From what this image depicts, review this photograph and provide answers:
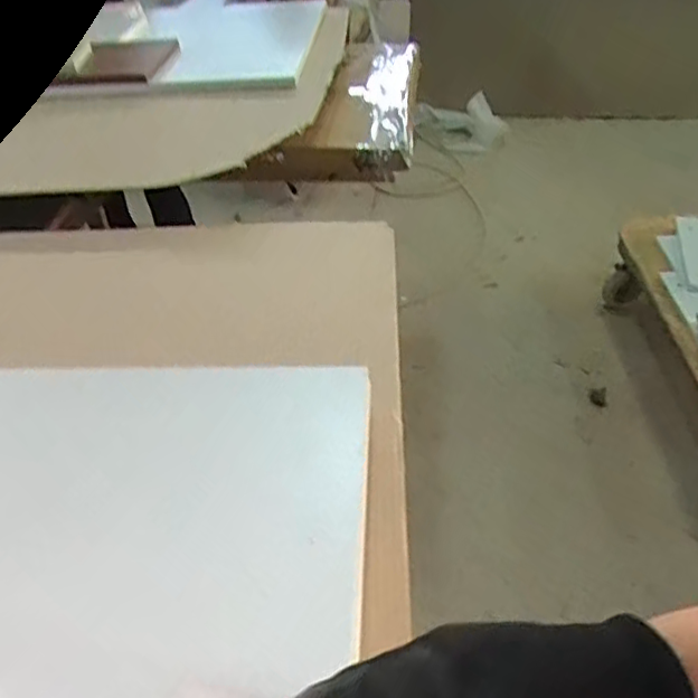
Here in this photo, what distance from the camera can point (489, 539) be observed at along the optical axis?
1.478 metres

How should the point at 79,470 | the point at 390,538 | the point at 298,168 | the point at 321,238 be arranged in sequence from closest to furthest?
the point at 390,538
the point at 79,470
the point at 321,238
the point at 298,168

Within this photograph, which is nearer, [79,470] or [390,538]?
[390,538]

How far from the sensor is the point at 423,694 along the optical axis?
0.290 meters

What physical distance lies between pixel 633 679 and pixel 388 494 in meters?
0.303

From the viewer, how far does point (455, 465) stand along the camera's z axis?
1.598 m

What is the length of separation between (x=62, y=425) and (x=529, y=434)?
1261mm

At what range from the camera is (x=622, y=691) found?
0.861 ft

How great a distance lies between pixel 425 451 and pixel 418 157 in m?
1.554

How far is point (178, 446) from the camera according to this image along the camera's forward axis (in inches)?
25.43

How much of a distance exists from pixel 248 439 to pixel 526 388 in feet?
4.109

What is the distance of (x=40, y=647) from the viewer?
606mm

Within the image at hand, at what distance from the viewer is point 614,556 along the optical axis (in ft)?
4.746

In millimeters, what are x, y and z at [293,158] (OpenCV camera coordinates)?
(-99, -340, 1210)

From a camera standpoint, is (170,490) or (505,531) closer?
(170,490)

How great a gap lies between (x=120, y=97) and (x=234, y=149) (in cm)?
22.3

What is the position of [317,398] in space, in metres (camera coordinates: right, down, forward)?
(-0.029, 0.046, 0.622)

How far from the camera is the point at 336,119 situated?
1.234 m

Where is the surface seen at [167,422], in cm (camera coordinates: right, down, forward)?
(-17.1, 6.9, 64.1)

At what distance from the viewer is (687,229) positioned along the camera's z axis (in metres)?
1.835

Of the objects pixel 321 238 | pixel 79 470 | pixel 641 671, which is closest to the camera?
pixel 641 671

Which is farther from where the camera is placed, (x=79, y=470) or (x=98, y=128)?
(x=98, y=128)

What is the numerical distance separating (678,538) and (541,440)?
1.194ft
